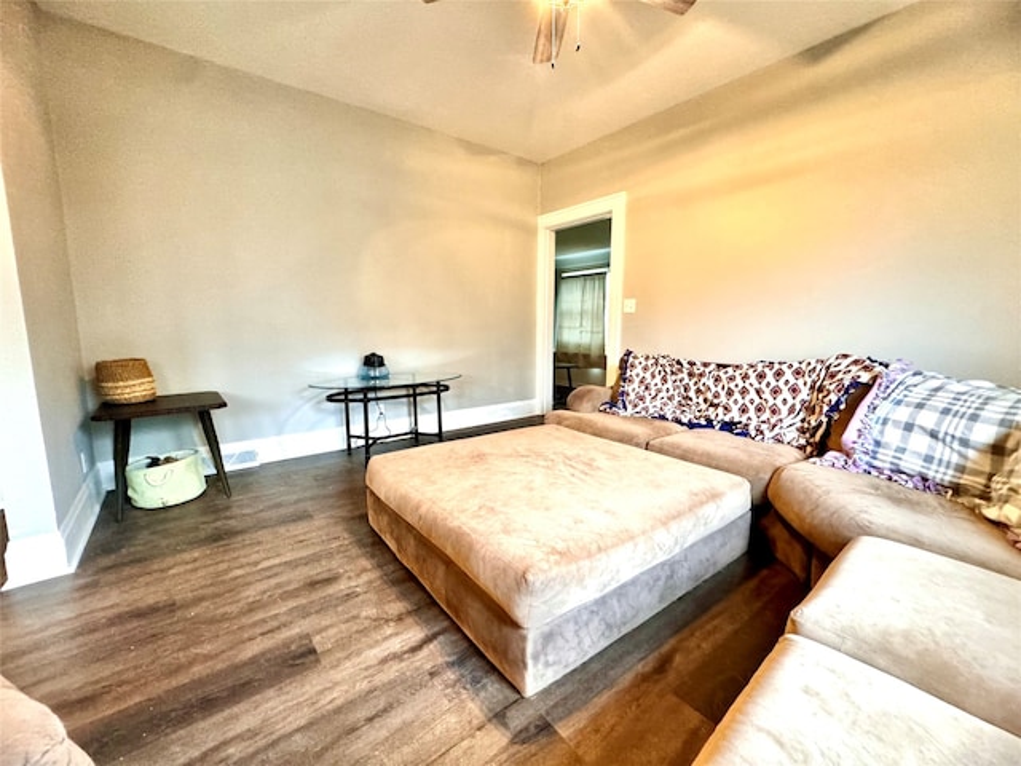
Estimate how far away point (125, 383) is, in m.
2.371
